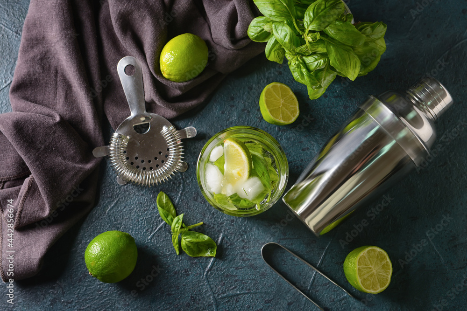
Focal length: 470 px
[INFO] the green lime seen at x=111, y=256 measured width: 0.051 meters
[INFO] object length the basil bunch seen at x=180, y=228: 0.082 meters
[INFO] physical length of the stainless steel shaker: 0.190 meters
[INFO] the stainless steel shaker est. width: 0.075 meters
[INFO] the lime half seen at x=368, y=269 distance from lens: 0.477 meters
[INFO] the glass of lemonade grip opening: 0.090 meters
